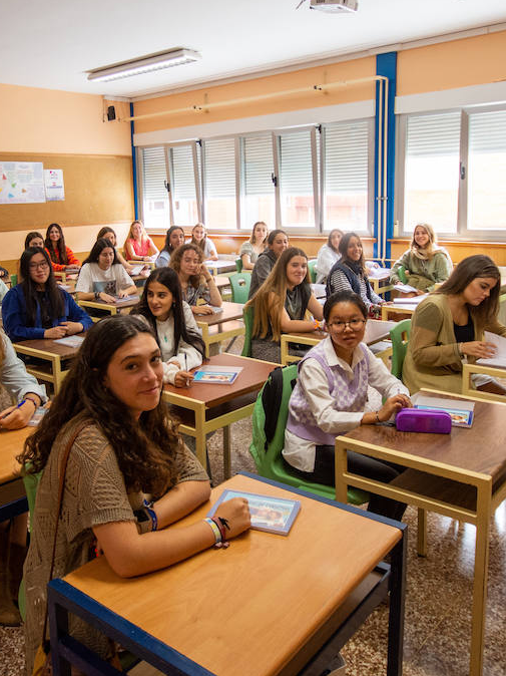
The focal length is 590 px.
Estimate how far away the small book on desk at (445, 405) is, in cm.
228.7
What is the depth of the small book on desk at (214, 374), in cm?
288.9
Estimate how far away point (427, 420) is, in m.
2.070
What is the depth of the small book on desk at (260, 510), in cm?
148.6
